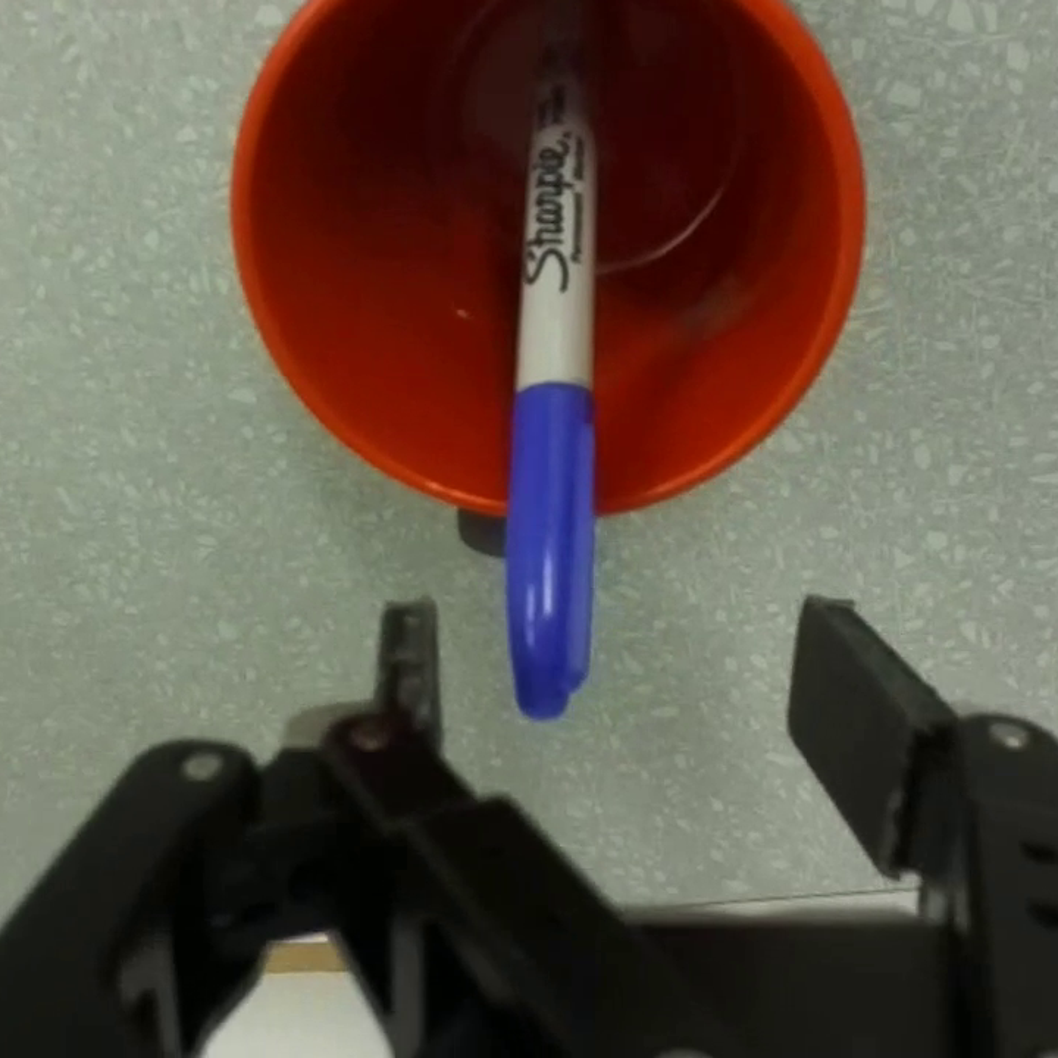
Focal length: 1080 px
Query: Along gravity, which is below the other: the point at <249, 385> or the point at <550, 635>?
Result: The point at <249, 385>
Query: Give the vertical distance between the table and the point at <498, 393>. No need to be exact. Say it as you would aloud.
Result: Two inches
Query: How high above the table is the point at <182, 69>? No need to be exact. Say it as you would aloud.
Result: Zero inches
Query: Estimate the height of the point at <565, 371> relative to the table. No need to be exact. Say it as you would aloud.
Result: Three inches
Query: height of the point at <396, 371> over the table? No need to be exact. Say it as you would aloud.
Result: Three inches
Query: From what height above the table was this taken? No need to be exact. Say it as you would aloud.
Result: Nine inches
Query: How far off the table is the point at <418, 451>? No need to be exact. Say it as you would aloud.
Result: Three inches
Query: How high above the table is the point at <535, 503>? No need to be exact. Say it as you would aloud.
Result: Four inches
